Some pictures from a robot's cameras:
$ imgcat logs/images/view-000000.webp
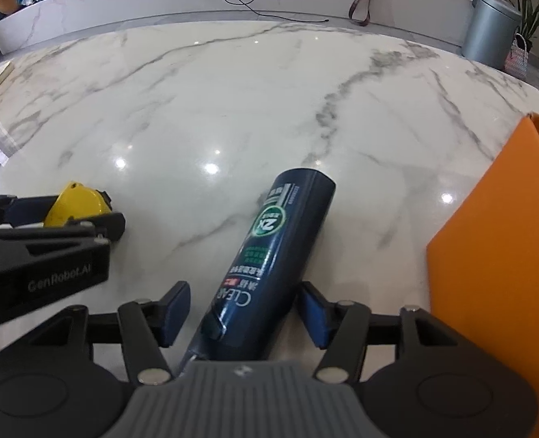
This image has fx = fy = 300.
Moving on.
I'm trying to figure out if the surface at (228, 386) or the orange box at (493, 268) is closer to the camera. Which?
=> the surface at (228, 386)
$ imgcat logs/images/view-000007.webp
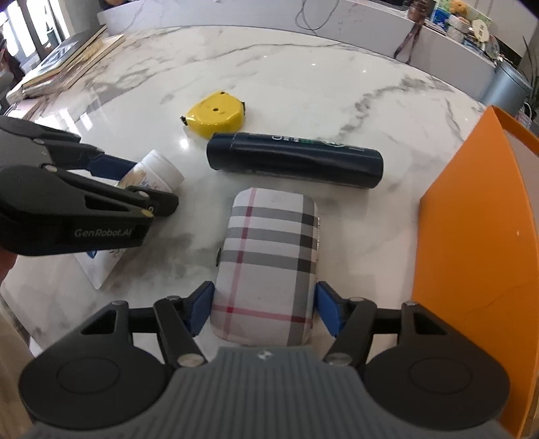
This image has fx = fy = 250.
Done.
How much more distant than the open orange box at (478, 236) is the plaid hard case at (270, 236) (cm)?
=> 5.2 cm
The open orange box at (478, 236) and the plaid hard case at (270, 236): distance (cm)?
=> 12.1 cm
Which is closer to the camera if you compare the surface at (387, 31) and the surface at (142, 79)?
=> the surface at (142, 79)
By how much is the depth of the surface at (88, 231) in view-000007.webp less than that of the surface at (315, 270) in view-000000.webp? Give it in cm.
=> 8.9 cm
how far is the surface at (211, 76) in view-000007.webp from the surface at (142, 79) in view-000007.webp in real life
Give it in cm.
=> 10.9 cm
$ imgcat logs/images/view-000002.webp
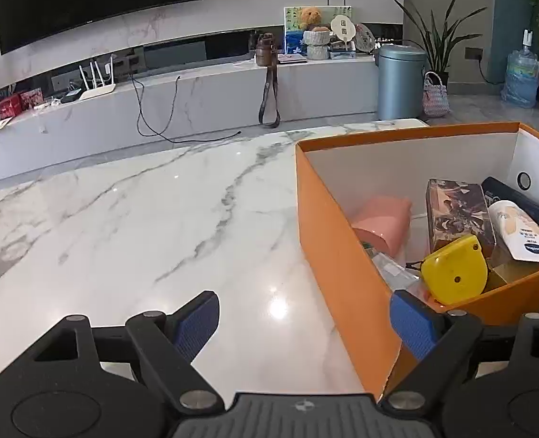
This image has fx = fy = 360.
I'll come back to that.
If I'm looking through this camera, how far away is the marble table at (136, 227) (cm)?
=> 42.6 cm
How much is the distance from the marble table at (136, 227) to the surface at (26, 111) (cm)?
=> 179.2 cm
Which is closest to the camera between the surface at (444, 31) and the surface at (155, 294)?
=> the surface at (155, 294)
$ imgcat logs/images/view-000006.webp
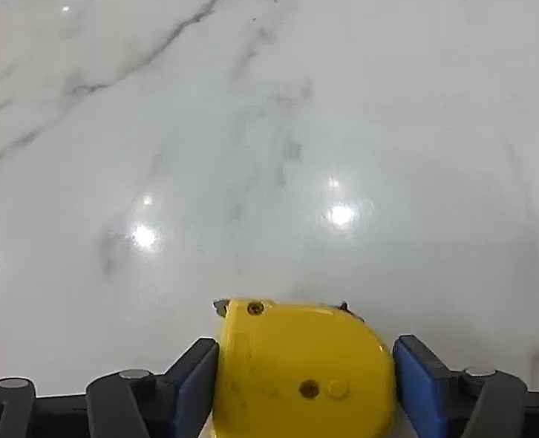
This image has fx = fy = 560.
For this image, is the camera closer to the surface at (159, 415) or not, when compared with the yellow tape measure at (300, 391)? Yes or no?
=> yes
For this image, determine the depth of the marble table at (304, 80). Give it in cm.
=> 24.9 cm
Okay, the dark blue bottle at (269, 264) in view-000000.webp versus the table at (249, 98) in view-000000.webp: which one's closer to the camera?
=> the dark blue bottle
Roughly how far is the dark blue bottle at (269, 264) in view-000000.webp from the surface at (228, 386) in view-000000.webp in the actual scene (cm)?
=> 8.2 cm
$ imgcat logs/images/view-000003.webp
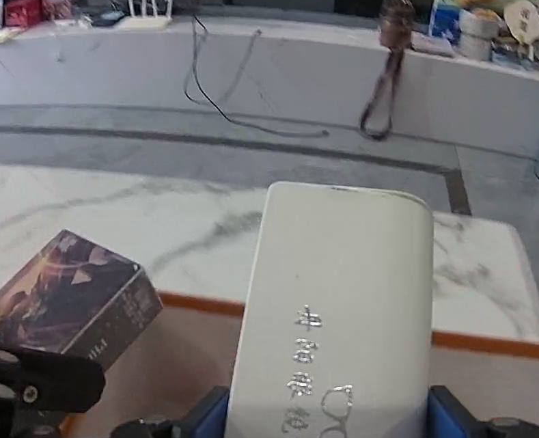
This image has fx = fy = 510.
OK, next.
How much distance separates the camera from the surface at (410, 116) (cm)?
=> 165.8 cm
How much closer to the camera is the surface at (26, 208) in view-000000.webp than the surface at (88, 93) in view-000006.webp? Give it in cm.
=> 10.8 cm
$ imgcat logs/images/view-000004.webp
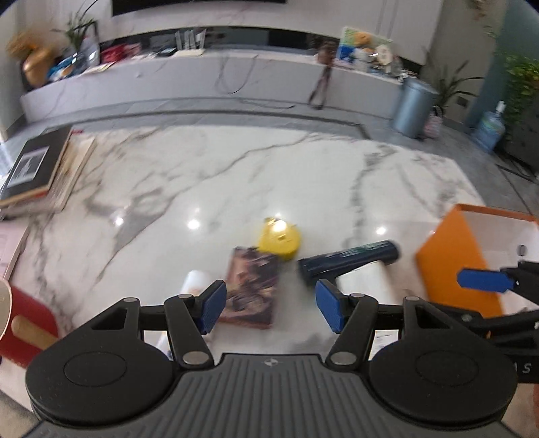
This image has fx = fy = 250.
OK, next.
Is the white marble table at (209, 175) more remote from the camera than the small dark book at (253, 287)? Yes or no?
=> yes
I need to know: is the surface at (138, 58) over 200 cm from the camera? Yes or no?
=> no
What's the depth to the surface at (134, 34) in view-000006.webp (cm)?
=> 28.6 cm
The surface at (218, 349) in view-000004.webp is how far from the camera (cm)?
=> 23.0 cm
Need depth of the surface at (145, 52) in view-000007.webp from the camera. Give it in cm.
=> 33.6 cm
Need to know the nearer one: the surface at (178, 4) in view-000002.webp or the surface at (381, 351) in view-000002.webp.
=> the surface at (381, 351) in view-000002.webp
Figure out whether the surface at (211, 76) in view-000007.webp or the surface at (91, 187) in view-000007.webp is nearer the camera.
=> the surface at (91, 187) in view-000007.webp
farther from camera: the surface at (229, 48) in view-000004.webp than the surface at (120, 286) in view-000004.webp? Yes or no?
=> yes
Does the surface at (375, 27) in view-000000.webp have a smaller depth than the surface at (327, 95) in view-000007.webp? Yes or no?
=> no
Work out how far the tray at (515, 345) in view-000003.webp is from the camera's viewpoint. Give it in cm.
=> 27.1 cm
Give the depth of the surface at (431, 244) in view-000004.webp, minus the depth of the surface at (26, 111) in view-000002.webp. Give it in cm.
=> -130.6 cm
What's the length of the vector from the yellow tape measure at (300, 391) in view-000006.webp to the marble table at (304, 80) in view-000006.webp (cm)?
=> 16.1 cm
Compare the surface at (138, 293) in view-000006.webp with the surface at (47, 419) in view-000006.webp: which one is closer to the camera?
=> the surface at (47, 419) in view-000006.webp
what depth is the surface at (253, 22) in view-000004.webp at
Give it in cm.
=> 127.1 cm
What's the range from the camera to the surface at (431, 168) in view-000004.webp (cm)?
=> 49.9 cm
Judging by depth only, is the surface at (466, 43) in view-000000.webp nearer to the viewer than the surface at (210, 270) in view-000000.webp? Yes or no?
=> no
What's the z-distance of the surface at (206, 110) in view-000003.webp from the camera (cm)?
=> 178.0 cm
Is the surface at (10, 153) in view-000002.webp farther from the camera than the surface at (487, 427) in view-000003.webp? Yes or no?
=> yes
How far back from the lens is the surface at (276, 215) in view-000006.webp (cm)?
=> 20.0 cm
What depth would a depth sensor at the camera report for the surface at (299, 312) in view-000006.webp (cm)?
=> 14.0 cm
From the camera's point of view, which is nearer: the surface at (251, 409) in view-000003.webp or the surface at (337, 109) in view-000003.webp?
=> the surface at (251, 409) in view-000003.webp
